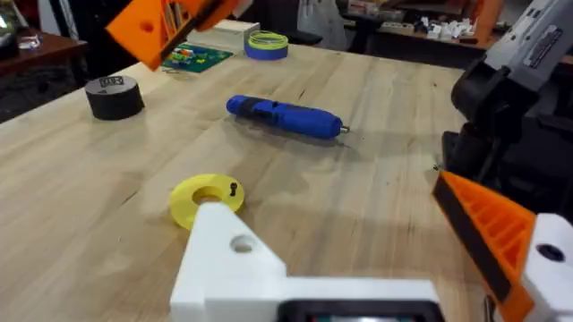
For my depth test, please say which of the spot at pixel (536,241) and the blue-yellow roll at (264,41) is the farther object.
blue-yellow roll at (264,41)
Please tell me the depth of the small dark screw at (234,189) as seen from the camera. (in cm) Digits only.
39.8
Depth estimate for the spot at pixel (559,35), please. (in cm) Digits only.
34.2
Please tell me the depth of the spot at pixel (314,95) as seen from the camera. (in cm) Digits only.
69.1
Along the viewing direction, how far away is the spot at pixel (311,133)? (in cm) Digits only.
53.1
camera to the spot at pixel (353,181) distance pls
(in cm) Digits only.
45.7
Distance of the spot at pixel (34,53) from the lens? (in cm) Digits only.
110.6
Can you tell how far the spot at pixel (370,168) is from the camera? (in cm) Digits only.
48.3
